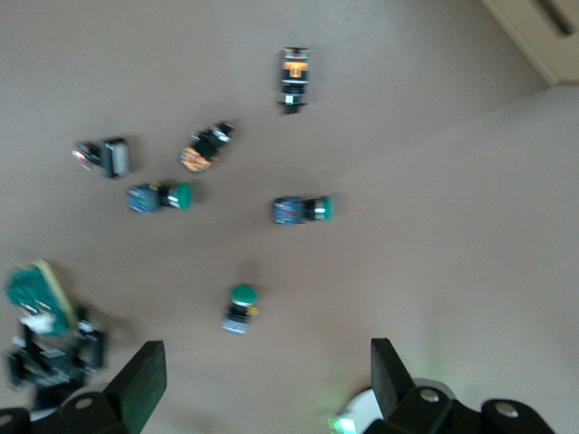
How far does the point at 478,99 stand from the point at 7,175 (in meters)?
0.652

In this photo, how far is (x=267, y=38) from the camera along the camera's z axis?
0.428 metres

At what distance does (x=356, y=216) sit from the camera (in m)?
0.523

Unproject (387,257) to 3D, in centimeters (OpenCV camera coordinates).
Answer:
(15.1, 6.1, 55.2)

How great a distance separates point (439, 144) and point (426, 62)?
0.109 m

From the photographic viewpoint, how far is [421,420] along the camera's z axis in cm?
9.3

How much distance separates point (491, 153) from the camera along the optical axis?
1.616ft

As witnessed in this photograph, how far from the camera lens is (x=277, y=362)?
2.055ft

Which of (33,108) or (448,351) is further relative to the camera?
(448,351)

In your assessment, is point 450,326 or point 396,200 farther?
point 450,326

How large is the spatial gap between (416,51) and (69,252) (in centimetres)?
57.1

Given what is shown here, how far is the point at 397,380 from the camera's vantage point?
11.5 centimetres

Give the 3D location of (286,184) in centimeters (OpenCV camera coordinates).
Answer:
(-0.8, -4.8, 50.1)

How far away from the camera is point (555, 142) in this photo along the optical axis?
0.489 m

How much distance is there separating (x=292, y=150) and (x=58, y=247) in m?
0.384

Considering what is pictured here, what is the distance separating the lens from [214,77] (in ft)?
1.455

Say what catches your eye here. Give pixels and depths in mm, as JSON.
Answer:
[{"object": "load switch", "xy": [37, 294], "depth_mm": 514}]

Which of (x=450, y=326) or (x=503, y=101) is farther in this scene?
(x=450, y=326)
